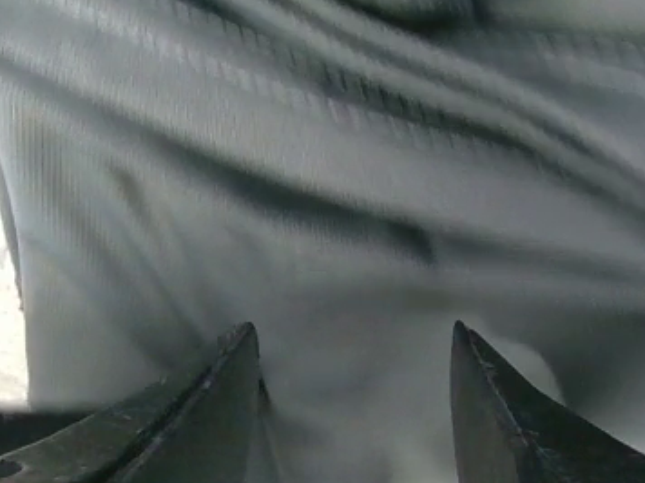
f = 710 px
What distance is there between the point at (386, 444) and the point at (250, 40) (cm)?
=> roughly 10.6 centimeters
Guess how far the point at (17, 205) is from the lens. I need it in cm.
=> Around 19.5 centimeters.
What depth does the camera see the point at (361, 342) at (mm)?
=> Close to 172 millimeters.
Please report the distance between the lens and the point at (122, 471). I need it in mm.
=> The point at (122, 471) sits about 77 millimeters away.
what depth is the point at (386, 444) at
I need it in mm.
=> About 184 millimeters from the camera.
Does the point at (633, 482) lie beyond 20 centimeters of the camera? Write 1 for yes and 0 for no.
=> 0
